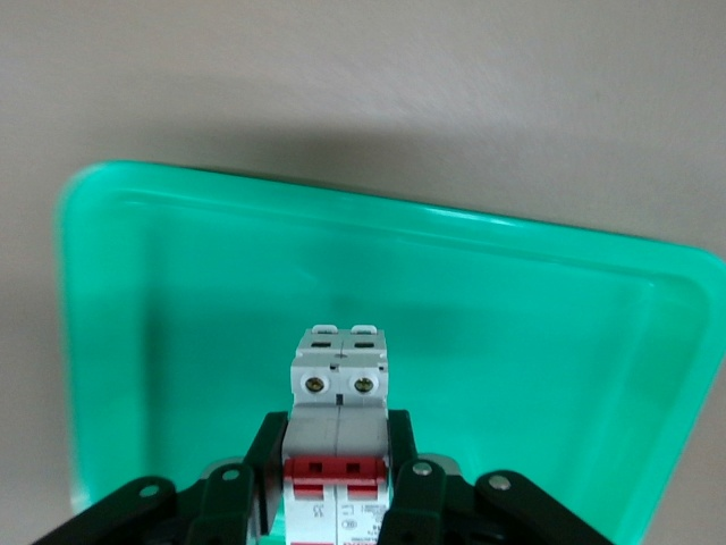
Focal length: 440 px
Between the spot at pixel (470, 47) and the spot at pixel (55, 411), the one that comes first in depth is the spot at pixel (470, 47).
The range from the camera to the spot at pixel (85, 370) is 23.5 centimetres.
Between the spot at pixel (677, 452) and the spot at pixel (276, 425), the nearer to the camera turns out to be the spot at pixel (276, 425).
